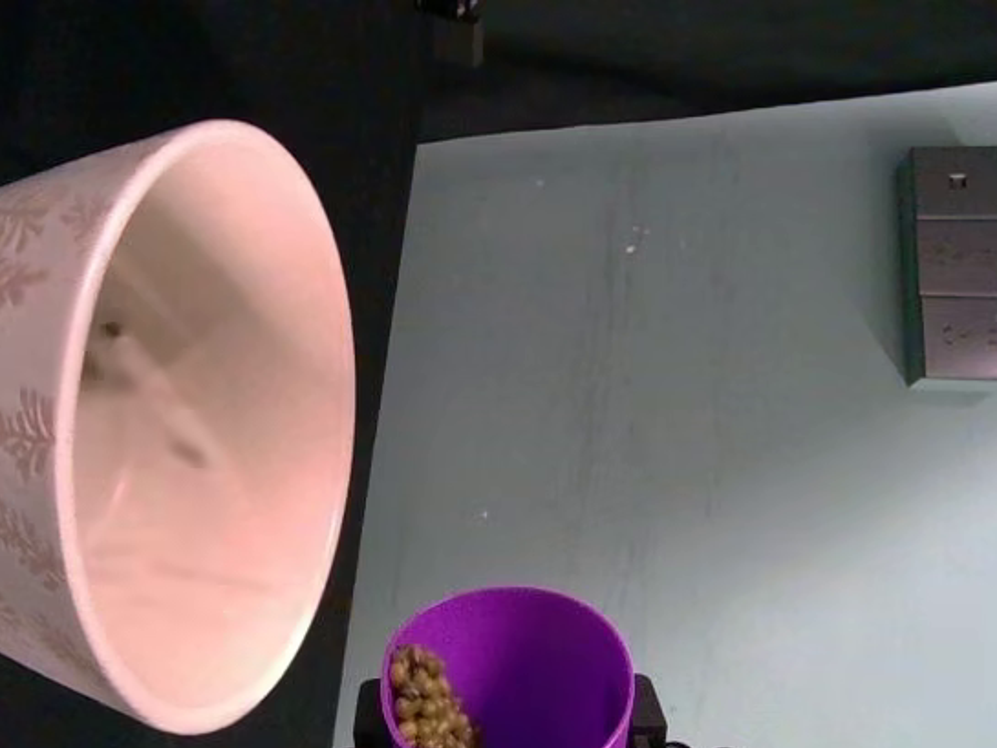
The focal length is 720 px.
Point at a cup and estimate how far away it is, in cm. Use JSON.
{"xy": [114, 370], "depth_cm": 21.4}
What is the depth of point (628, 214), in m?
0.830
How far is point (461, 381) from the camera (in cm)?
81.3
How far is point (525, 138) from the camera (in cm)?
87.7
